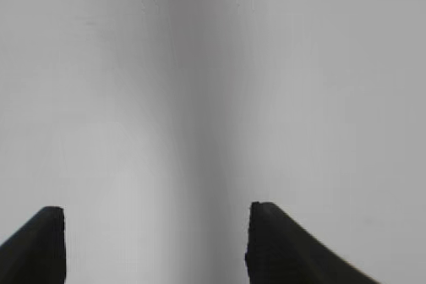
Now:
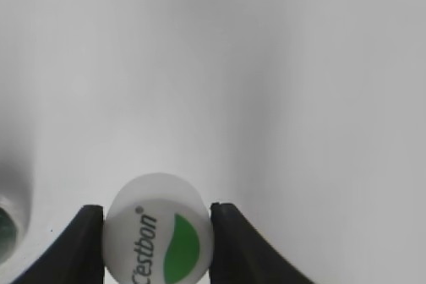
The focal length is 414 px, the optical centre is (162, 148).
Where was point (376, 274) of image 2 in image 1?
[260, 96]
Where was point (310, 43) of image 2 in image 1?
out of view
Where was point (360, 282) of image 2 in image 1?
[245, 109]
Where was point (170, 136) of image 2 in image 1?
out of view
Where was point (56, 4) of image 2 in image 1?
out of view
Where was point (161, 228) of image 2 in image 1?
out of view
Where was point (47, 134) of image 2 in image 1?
out of view
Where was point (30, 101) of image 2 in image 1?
out of view
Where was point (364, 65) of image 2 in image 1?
out of view
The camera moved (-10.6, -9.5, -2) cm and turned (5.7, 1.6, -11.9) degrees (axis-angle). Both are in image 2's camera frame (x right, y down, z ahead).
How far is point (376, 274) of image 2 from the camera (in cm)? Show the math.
Same point in image 1: (260, 96)
Lens distortion: small
With the camera's turn undone = (260, 96) rotated by (-5.7, -1.6, 11.9) degrees = (252, 157)
Parallax in x = 252 - 376 = -124 px
Pixels from centre = 252 - 162 = 90 px
Depth = (focal length * move right - pixels from centre * move ahead) / parallax = (414 * (-10.6) - 90 * (-2)) / (-124) = (-4388.4 - (-180)) / (-124) = -4208.4 / (-124) = 33.9 cm
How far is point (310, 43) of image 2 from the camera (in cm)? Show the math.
Same point in image 1: out of view, so can't triangulate
Estimated depth ≈ 32.6 cm
